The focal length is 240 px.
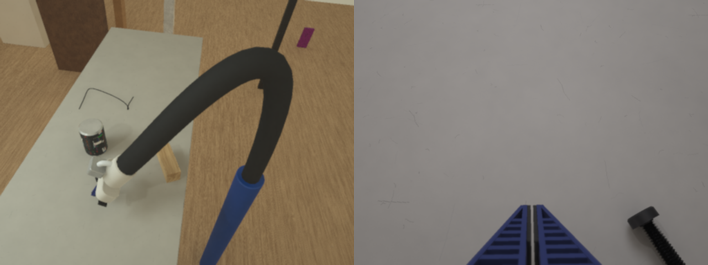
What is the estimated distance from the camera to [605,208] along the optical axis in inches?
5.19

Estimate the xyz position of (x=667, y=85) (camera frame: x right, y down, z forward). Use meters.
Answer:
(0.101, -0.035, 0.177)

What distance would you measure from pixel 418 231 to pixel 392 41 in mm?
179

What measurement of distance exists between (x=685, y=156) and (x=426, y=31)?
237 mm

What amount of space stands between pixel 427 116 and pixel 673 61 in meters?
0.20

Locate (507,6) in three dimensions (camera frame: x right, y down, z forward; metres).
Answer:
(-0.024, -0.128, 0.241)

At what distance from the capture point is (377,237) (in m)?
0.13

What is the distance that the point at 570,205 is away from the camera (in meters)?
0.13

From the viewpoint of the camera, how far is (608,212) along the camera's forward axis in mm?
131

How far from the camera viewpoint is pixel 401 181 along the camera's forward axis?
0.14 m

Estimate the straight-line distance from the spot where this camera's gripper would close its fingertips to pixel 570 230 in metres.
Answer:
0.03

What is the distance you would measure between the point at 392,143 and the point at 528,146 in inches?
3.64

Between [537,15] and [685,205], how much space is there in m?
0.20

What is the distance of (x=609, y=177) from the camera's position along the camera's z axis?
141 mm

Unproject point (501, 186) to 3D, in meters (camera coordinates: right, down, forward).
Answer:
(-0.018, 0.032, 0.141)

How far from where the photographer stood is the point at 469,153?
6.04 inches

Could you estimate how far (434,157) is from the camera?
6.03 inches

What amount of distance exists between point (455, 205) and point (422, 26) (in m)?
0.18

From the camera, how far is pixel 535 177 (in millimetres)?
143
